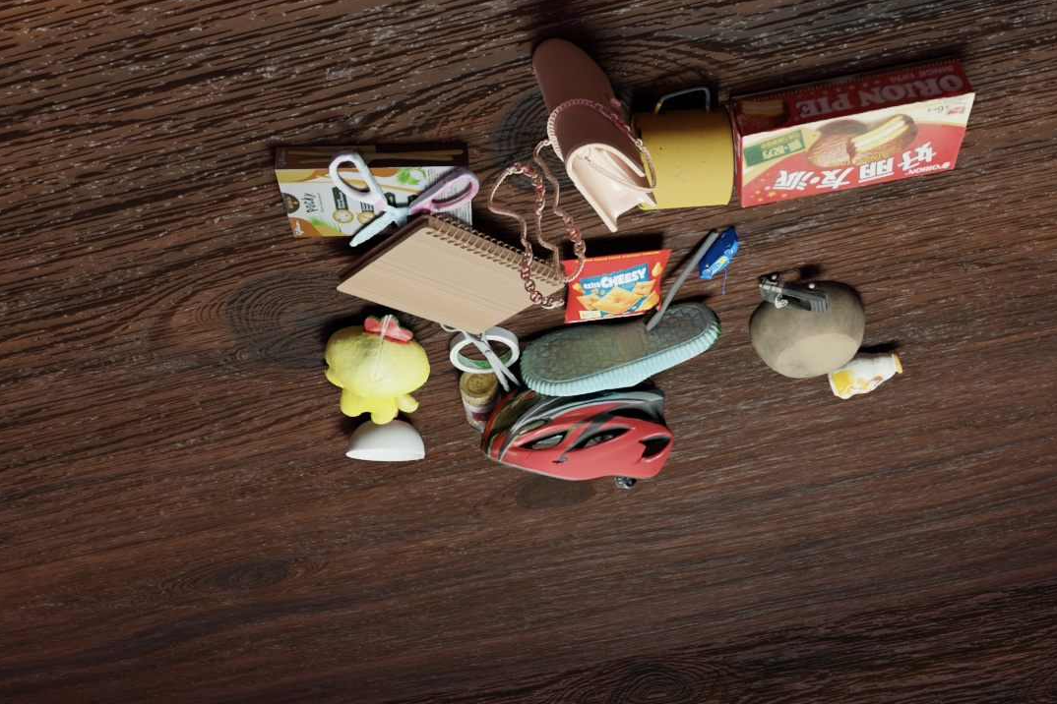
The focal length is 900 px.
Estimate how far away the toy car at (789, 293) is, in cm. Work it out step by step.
Opposite edges: (758, 285), (828, 305)
True size parallel to the image plane ≈ 9.5 cm
Size in pixels = sqrt((828 - 758)^2 + (305 - 285)^2) = 73 px
Depth = focal length * true size / size in pixels = 900 * 9.5 / 73 = 117.1 cm
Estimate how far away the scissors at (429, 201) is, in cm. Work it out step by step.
Opposite edges: (353, 235), (478, 188)
True size parallel to the image plane ≈ 13.6 cm
Size in pixels = sqrt((478 - 353)^2 + (235 - 188)^2) = 134 px
Depth = focal length * true size / size in pixels = 900 * 13.6 / 134 = 91.3 cm
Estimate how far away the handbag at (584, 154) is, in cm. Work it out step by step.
Opposite edges: (550, 38), (550, 309)
True size parallel to the image plane ≈ 24.9 cm
Size in pixels = 309 - 38 = 271 px
Depth = focal length * true size / size in pixels = 900 * 24.9 / 271 = 82.7 cm
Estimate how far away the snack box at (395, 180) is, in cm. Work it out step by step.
Opposite edges: (274, 172), (467, 168)
True size parallel to the image plane ≈ 20.1 cm
Size in pixels = sqrt((467 - 274)^2 + (172 - 168)^2) = 193 px
Depth = focal length * true size / size in pixels = 900 * 20.1 / 193 = 93.7 cm
